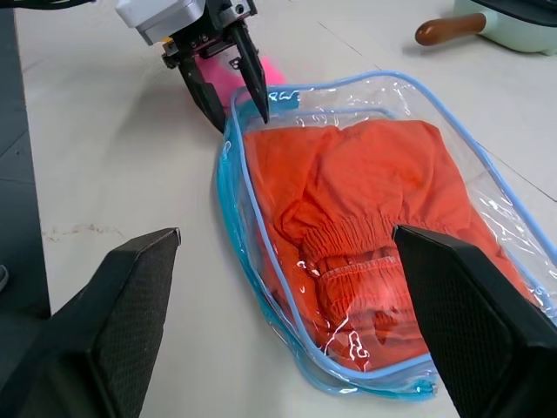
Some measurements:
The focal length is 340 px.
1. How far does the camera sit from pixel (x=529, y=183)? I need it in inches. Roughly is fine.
12 in.
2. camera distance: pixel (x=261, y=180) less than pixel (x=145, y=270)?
No.
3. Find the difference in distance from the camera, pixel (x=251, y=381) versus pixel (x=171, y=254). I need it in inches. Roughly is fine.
3 in.
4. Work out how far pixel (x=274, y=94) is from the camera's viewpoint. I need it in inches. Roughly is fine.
12 in.
